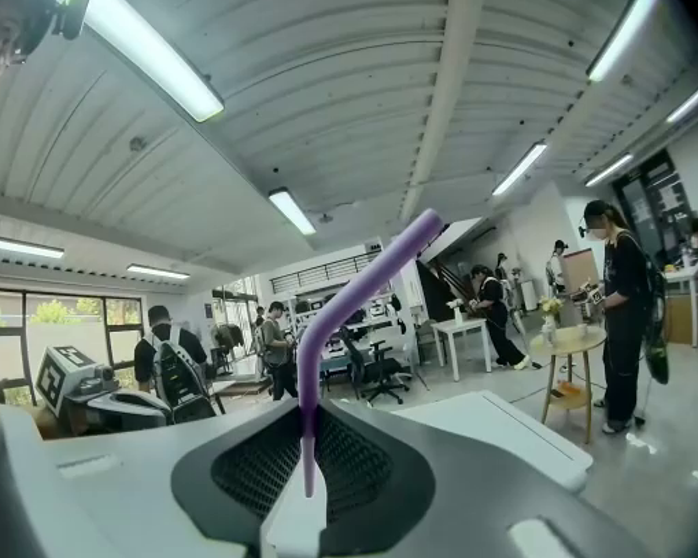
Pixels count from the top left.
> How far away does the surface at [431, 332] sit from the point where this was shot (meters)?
About 3.889 m.
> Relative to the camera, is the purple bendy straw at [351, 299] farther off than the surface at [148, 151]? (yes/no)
no
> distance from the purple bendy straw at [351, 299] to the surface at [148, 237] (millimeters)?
It's about 3559 mm.
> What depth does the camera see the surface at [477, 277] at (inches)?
Close to 105.2 in.
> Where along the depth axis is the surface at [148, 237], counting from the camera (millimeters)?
Somewhere near 2157 mm.
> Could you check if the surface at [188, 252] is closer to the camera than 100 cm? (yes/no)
no
